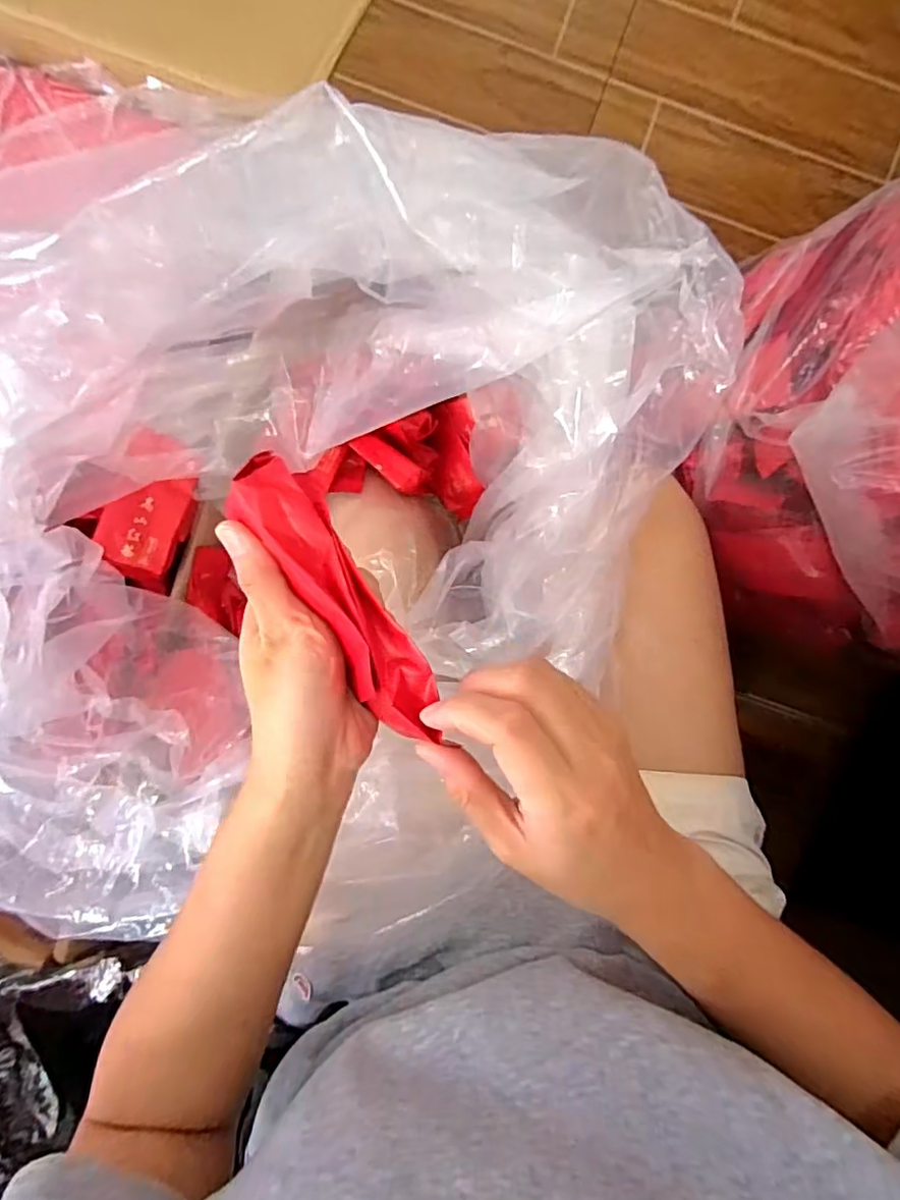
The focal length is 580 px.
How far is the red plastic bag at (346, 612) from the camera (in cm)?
24.5
